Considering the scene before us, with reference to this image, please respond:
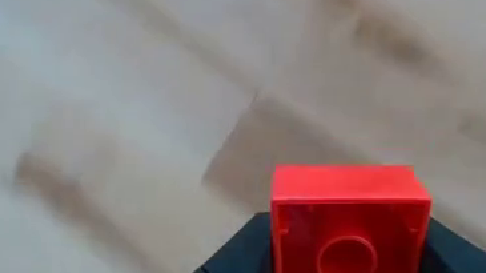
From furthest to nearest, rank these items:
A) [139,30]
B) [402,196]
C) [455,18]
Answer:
[139,30]
[455,18]
[402,196]

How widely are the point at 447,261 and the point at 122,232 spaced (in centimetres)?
13.6

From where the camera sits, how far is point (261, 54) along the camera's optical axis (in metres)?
0.16

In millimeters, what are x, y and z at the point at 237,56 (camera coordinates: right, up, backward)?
(-1, 29, -160)

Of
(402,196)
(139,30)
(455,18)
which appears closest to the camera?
(402,196)

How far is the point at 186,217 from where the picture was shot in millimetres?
171

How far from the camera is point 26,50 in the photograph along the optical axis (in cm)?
17.6

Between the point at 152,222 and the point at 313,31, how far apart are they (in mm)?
96

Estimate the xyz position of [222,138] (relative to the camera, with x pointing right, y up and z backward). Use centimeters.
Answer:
(-0.7, -0.1, -16.4)

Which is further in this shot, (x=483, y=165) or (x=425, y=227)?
(x=483, y=165)

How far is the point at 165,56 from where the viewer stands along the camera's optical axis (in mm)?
165

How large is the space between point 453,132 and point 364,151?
3.2cm

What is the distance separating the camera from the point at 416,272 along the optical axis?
8.1cm

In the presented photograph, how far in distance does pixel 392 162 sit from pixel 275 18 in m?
0.07

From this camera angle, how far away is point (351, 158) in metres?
0.16

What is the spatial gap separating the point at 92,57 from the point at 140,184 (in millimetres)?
51

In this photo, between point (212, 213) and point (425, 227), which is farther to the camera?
point (212, 213)

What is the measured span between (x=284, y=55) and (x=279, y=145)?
33mm

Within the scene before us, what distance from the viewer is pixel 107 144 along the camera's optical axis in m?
0.17

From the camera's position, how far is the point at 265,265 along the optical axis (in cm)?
8.1

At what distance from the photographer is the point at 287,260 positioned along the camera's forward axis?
0.282ft

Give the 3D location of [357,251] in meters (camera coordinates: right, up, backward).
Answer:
(0.023, -0.023, -0.084)
